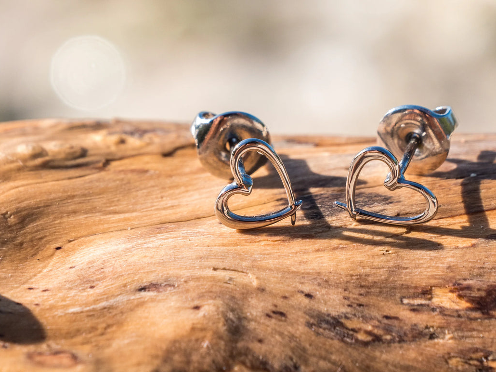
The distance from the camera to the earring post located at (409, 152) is three inches.
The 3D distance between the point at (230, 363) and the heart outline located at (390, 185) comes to one inch.
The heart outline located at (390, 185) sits three inches from the camera.
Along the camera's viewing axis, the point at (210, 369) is three inches out.
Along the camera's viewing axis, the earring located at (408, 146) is four inches out.
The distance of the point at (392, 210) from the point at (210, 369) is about one inch.
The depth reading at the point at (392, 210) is three inches.
